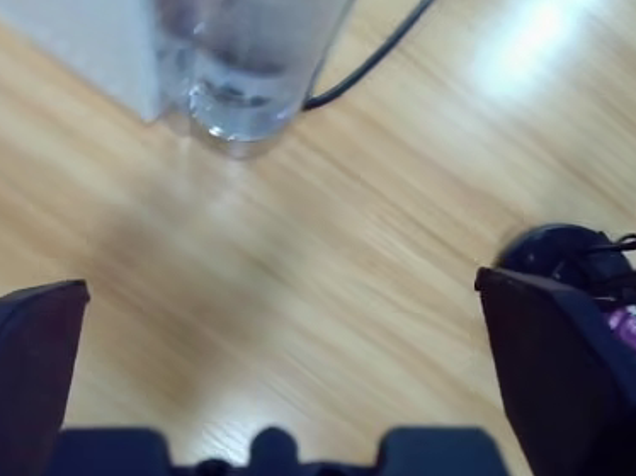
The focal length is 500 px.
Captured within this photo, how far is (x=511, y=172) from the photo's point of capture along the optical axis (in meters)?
0.36

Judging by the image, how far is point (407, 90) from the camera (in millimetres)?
356

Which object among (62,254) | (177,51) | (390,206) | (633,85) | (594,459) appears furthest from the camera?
(633,85)

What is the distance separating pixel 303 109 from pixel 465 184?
0.382 ft

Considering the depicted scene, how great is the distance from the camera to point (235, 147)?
30.4 centimetres

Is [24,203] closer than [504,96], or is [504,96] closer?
[24,203]

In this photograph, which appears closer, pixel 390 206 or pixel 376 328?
pixel 376 328

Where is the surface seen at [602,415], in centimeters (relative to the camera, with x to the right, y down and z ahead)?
(4.3, 2.7, 7.7)

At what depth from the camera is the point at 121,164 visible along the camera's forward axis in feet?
0.98

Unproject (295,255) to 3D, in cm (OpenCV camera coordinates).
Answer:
(-1.4, 1.1, 31.1)

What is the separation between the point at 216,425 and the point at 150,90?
18.8 centimetres

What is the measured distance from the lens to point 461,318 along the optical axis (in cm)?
32.8

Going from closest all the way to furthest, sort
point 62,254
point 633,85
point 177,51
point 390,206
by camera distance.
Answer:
1. point 177,51
2. point 62,254
3. point 390,206
4. point 633,85

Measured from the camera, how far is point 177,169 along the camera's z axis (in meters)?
0.30

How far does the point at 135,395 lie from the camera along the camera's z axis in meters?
0.27

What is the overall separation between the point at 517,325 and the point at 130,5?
0.627ft

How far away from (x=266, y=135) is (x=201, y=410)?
0.16 m

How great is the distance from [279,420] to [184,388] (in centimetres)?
5.9

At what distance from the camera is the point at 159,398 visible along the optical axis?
10.67 inches

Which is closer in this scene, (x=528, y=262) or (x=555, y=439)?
(x=555, y=439)

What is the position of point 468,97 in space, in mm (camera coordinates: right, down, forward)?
(100, -92, 366)

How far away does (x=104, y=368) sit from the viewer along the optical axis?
0.27 meters

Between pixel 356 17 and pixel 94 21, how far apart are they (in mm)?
180
